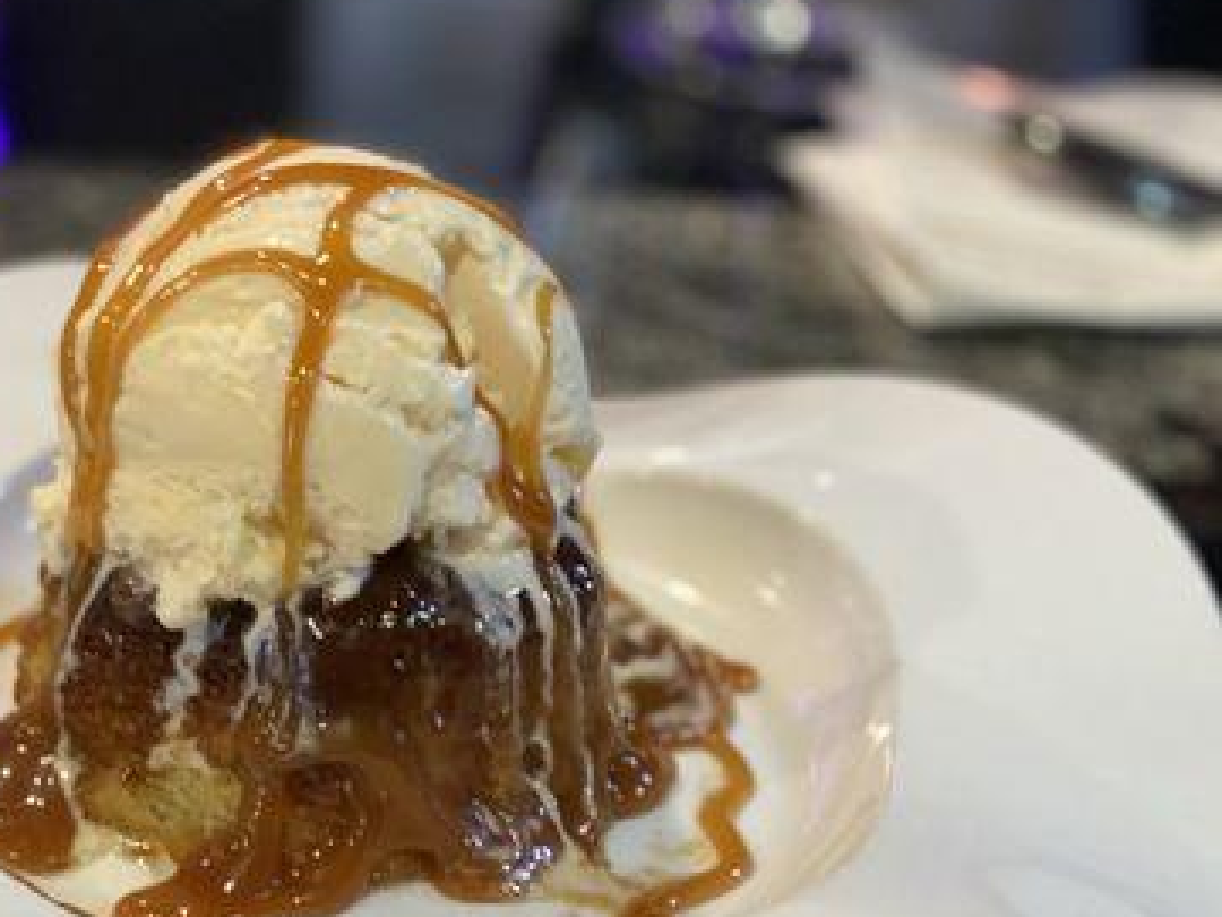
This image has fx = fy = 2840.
(1) What depth would a depth sensor at the camera report for the vanilla ice cream scoop? (in m) No need to be exact.
Solution: 0.33 m
(2) I'm about to grab the vanilla ice cream scoop. How wide is it? (in m) No need to be exact.
Solution: 0.06 m
